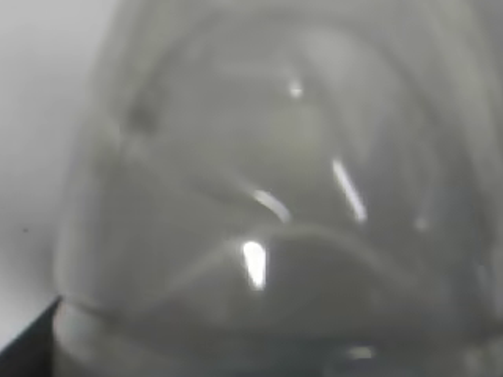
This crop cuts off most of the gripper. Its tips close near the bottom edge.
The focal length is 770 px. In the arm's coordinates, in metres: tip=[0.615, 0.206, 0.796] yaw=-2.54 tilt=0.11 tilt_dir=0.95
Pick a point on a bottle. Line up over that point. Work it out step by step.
Bottle: at (216, 157)
Spot straight below the gripper: (296, 304)
Offset right in the picture ≈ -0.014 m
Offset up in the picture ≈ 0.025 m
Picture right, in the arm's axes = (cos(yaw), sin(yaw)) = (cos(-2.54), sin(-2.54)) = (-0.824, -0.566)
Picture up, in the arm's axes = (-sin(yaw), cos(yaw)) = (0.566, -0.824)
Move = offset right * picture right + offset up * picture up = -0.014 * (-0.824, -0.566) + 0.025 * (0.566, -0.824) = (0.026, -0.013) m
New position = tip + move = (0.615, 0.206) + (0.026, -0.013) = (0.641, 0.193) m
Distance to move = sqrt(0.026^2 + (-0.013)^2) = 0.029 m
Lined up before the move (within 0.02 m)? 0.029 >= 0.02, so no
